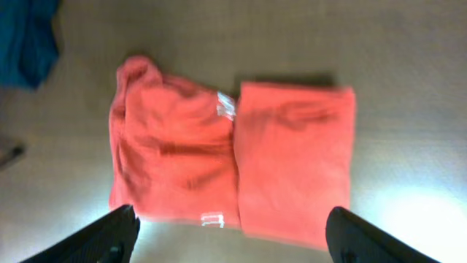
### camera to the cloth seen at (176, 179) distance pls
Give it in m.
0.391 m.

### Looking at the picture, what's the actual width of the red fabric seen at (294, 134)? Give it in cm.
14.8 cm.

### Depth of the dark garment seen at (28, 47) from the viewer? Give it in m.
0.419 m.

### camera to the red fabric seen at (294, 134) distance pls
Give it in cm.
31.1 cm.

